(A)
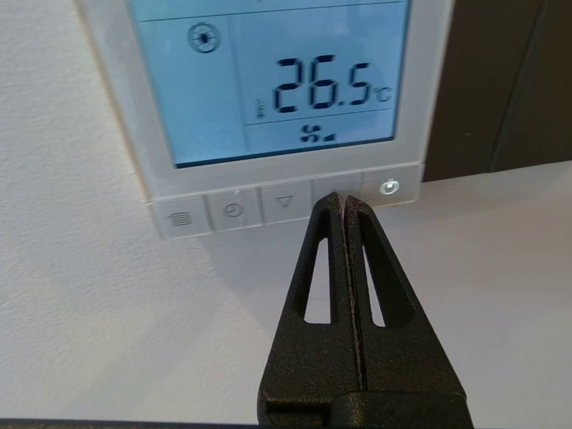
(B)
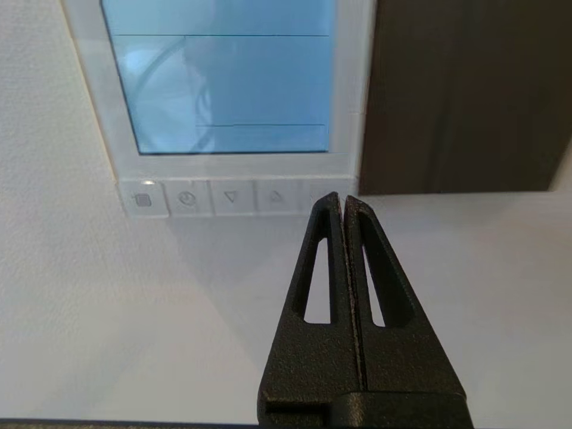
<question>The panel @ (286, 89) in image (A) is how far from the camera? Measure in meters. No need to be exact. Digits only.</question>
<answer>0.10</answer>
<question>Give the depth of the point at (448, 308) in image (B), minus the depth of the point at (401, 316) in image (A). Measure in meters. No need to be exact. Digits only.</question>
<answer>0.11</answer>
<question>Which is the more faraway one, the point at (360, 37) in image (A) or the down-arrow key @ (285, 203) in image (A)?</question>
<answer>down-arrow key @ (285, 203) in image (A)</answer>
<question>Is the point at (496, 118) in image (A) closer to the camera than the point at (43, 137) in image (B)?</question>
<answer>Yes.</answer>
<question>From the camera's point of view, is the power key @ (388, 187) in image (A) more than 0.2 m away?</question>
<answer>No.</answer>
